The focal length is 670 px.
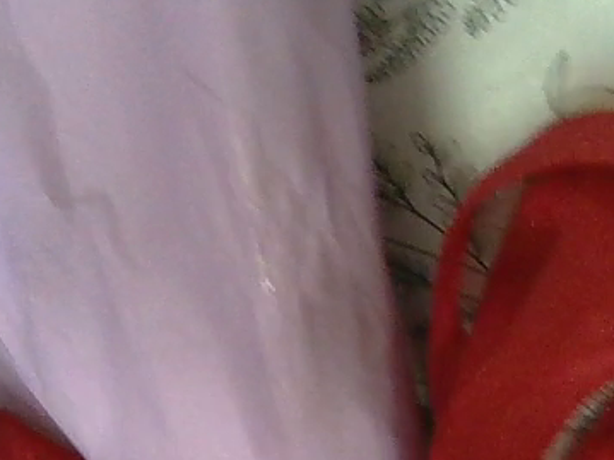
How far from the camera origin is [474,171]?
0.349 ft

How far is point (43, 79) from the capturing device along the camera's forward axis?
0.126 metres

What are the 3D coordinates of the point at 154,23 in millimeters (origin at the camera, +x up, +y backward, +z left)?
(32, -107, 23)

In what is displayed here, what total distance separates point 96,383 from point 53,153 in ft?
0.157

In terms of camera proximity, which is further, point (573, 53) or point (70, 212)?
point (70, 212)

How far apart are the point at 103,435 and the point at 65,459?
2.2cm

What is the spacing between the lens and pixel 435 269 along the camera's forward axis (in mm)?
117

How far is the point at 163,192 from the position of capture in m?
0.118

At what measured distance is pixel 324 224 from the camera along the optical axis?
0.342ft

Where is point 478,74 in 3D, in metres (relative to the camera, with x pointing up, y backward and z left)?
(0.023, -0.100, -0.026)

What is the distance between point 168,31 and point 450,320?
0.218 feet

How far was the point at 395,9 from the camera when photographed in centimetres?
10.4

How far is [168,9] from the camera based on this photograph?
0.343ft

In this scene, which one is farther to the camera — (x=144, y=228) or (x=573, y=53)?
(x=144, y=228)

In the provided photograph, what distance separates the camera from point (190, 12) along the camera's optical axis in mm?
102

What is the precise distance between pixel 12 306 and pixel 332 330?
7.9 cm

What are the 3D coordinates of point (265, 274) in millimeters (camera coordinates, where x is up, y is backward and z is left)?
(-7, -109, 7)

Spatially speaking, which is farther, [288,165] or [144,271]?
[144,271]

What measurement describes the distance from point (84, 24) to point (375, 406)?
3.14 inches

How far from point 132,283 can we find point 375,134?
2.12 inches

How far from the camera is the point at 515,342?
0.099m
